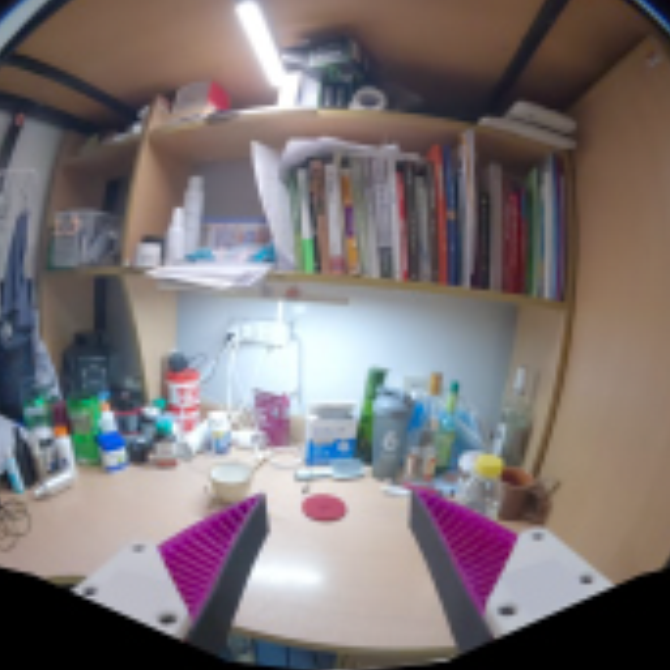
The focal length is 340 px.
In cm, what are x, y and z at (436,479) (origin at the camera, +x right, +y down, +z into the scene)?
(25.6, 36.0, 77.7)

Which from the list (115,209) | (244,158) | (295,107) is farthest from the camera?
(115,209)

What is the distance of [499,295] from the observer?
0.627 metres

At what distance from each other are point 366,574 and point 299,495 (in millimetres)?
269

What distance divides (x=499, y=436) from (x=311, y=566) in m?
0.537

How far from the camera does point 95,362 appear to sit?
807mm

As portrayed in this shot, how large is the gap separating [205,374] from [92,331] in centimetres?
43.0

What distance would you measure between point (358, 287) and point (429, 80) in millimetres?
670

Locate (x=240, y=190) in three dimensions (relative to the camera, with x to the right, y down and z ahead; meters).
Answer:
(-0.294, -0.460, 0.982)

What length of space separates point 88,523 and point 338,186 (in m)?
0.849

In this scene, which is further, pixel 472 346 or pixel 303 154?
pixel 472 346

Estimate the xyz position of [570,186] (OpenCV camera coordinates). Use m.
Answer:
(0.525, -0.351, 0.577)

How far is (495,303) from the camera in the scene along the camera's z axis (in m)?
1.006

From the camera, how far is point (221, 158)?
0.844 meters

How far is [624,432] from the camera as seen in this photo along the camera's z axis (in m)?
0.393

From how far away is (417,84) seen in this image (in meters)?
0.729

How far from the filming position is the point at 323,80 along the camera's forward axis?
661 mm

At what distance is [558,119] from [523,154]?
0.145m

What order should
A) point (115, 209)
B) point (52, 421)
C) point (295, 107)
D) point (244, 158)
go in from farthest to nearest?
1. point (115, 209)
2. point (244, 158)
3. point (52, 421)
4. point (295, 107)

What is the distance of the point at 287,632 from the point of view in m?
0.326

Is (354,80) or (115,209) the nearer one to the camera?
(354,80)

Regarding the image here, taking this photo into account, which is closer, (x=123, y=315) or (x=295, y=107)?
(x=295, y=107)

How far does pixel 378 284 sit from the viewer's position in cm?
65.7
